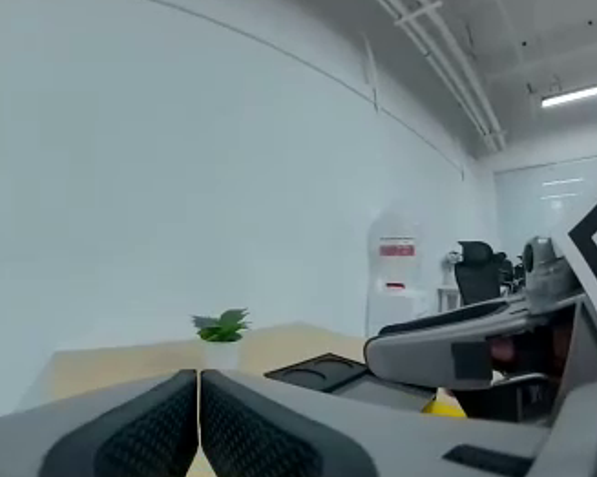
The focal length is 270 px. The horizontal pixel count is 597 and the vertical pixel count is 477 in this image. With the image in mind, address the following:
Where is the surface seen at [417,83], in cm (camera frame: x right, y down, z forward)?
(135.2, -159.7, 284.8)

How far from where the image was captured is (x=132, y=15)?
0.75 m

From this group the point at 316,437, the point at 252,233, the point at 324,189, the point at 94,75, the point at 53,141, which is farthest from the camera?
the point at 324,189

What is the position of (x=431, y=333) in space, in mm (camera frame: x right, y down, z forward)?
(74, 49, 151)

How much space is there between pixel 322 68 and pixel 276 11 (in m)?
0.42

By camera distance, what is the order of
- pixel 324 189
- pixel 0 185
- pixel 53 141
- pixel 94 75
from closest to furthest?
pixel 0 185 < pixel 53 141 < pixel 94 75 < pixel 324 189

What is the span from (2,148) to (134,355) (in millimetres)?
728

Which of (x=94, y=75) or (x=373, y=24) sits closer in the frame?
(x=94, y=75)

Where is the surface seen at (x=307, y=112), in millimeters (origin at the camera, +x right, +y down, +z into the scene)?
(74, -650, 1415)

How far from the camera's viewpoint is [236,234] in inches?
40.72

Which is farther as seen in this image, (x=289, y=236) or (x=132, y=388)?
(x=289, y=236)

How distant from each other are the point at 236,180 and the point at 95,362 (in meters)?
0.81

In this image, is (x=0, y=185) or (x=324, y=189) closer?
(x=0, y=185)

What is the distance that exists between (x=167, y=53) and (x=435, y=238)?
8.671 ft

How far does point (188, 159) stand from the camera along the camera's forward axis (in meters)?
0.90

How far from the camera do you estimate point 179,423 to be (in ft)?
0.27

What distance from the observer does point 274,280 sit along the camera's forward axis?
3.832 feet

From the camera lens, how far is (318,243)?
138.7 cm

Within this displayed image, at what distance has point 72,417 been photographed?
0.05 meters

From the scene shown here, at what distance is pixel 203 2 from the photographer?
3.278ft

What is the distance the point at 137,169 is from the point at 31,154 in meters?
0.34

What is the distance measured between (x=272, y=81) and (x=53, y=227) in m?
1.16

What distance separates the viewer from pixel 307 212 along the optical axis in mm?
1342
